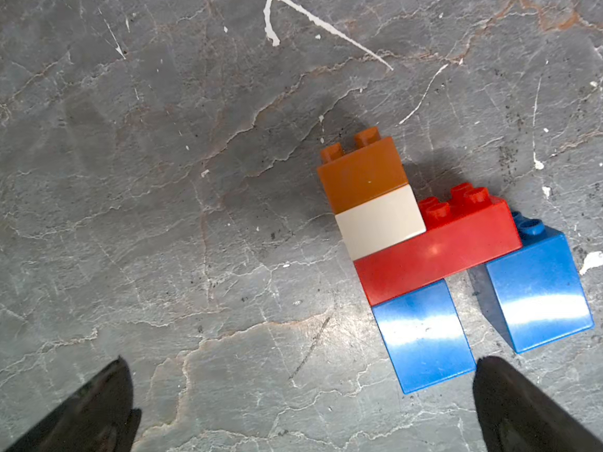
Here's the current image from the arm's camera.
**Question:** What is the depth value of the orange brick at pixel <362, 173>? Roughly is fine. Tell me briefly.
**Answer:** 0.14 meters.

**Question:** What is the depth value of the white brick at pixel <379, 222>? Roughly is fine. Tell me briefly.
**Answer:** 0.14 meters.

**Question:** What is the depth value of the red bar? Roughly is fine. Tell me briefly.
**Answer:** 0.14 meters.

**Question:** Compute the lateral displacement of the white brick at pixel <379, 222> from the center of the fingertips. Roughly is fine. Tell me briefly.
**Answer:** It's 0.03 meters to the right.

**Question:** Before grasping the orange brick at pixel <362, 173>, what lateral and vertical alignment move is needed? Roughly is fine. Tell me briefly.
**Answer:** About 0.02 meters to the right and 0.03 meters up.

